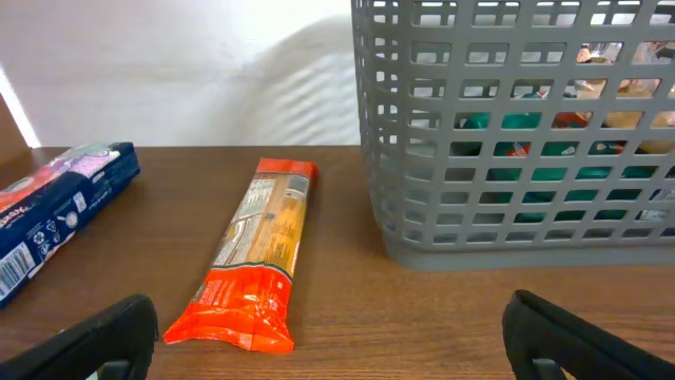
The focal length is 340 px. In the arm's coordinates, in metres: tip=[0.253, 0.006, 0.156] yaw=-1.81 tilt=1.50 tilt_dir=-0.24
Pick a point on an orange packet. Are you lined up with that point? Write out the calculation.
Orange packet: at (237, 307)
Where the gripper would land if it went straight down: below the image
Error right in the image: about -0.076 m
Error up in the image: about 0.118 m
Image right, in the arm's axes = (cos(yaw), sin(yaw)) = (cos(-1.81), sin(-1.81)) = (-0.237, -0.972)
Image up, in the arm's axes = (-sin(yaw), cos(yaw)) = (0.972, -0.237)
Move = error right * image right + error up * image up = -0.076 * (-0.237, -0.972) + 0.118 * (0.972, -0.237) = (0.133, 0.046) m
New position = tip + move = (0.253, 0.006) + (0.133, 0.046) = (0.386, 0.052) m
Length of the move = sqrt(0.133^2 + 0.046^2) = 0.141 m
Lined up (within 0.02 m)? 0.141 >= 0.02, so no
